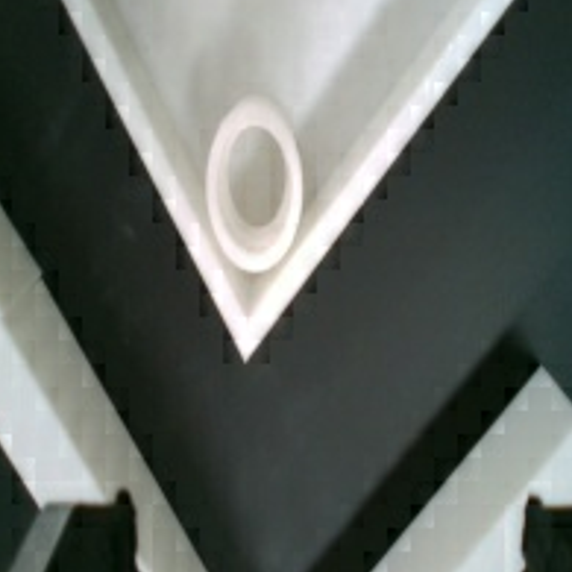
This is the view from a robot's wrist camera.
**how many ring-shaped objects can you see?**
There is one ring-shaped object.

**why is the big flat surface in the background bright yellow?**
It's not yellow, it's dark grey.

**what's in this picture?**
A white ring sits in the corner of a white tray on a dark surface, with other white box-like edges below and black gripper tips at the bottom corners.

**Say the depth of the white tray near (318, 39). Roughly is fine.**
7 in

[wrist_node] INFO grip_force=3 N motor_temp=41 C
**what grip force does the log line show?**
3 N

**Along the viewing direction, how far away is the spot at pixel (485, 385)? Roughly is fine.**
8 in

